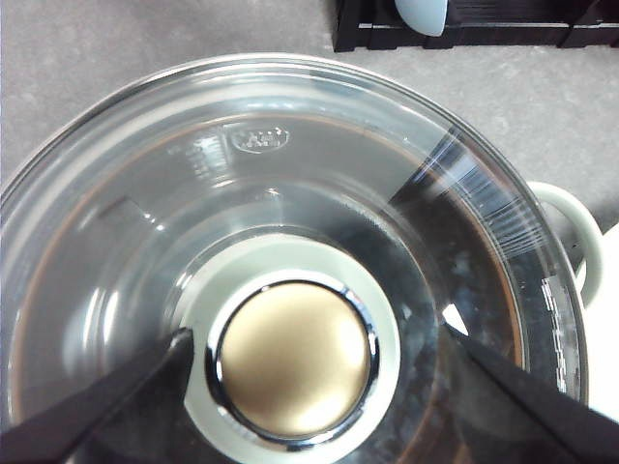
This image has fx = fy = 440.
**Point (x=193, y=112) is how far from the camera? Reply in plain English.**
Its depth is about 7.2 inches.

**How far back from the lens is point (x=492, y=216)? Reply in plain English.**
Roughly 7.8 inches from the viewpoint.

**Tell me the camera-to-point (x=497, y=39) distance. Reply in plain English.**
Close to 14.2 inches.

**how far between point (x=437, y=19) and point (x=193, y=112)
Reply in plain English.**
My estimate is 6.5 inches.

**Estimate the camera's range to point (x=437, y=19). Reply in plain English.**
I'd say 10.3 inches.

